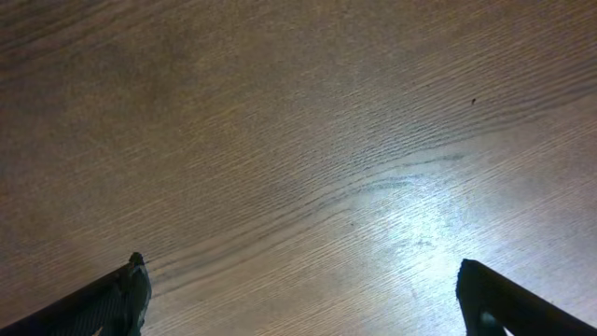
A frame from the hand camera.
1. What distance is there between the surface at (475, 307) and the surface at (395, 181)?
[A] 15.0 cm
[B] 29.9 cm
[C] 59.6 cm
[A]
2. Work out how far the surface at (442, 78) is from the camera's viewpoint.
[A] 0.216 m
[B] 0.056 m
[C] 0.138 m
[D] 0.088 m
[A]
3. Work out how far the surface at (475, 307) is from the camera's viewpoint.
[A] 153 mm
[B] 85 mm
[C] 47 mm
[B]
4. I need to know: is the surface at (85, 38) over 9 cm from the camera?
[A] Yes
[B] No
[A]
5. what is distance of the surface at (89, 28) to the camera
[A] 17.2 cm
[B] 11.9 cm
[A]
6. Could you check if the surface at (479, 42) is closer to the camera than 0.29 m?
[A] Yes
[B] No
[A]
